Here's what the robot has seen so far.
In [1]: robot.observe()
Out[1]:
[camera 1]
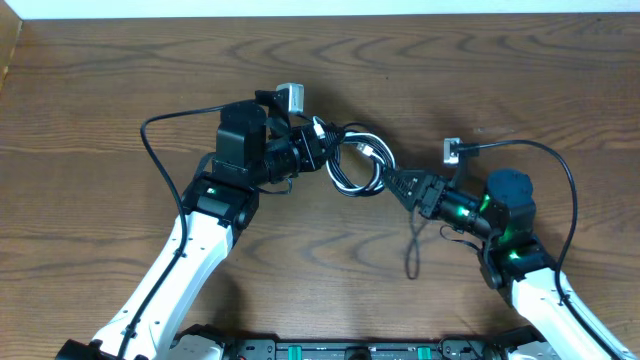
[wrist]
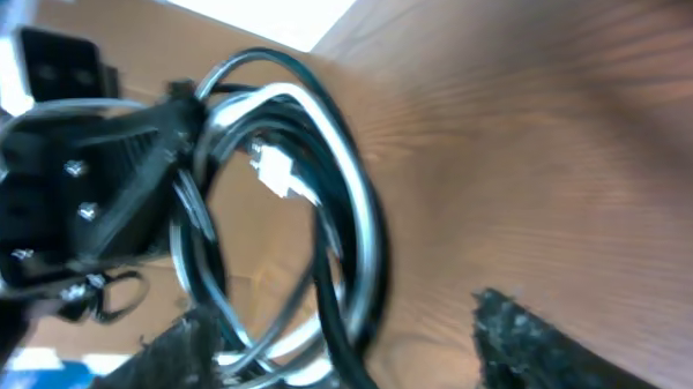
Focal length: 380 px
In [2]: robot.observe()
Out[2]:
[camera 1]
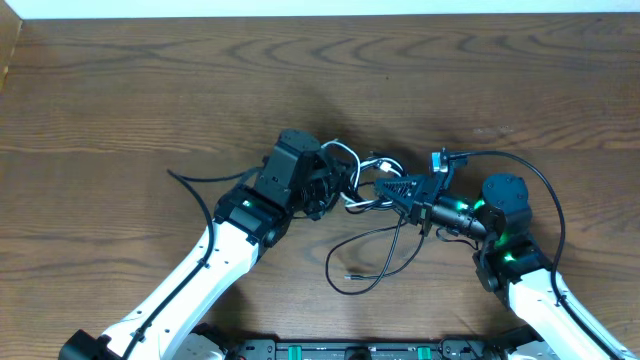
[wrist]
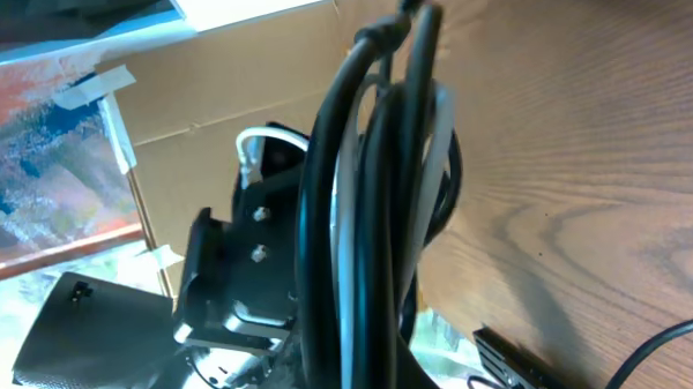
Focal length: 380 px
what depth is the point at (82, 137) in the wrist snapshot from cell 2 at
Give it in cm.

Roughly 84.6cm.

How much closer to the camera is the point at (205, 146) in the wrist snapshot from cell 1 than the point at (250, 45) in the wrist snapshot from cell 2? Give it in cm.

74.1cm.

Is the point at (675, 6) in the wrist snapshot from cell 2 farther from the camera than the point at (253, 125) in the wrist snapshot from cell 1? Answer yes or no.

Yes.

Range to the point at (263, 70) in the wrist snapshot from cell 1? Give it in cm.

Roughly 92.5cm.

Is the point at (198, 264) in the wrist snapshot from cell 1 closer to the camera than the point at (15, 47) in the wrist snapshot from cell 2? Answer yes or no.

Yes.

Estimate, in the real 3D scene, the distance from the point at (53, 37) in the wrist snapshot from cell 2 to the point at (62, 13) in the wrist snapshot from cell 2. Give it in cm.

Roughly 6.0cm.

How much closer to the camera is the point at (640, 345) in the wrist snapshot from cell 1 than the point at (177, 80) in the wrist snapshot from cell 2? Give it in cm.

67.7cm.

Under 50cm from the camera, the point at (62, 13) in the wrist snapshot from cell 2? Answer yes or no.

No.

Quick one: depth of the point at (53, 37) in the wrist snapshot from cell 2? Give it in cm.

Roughly 82.8cm.

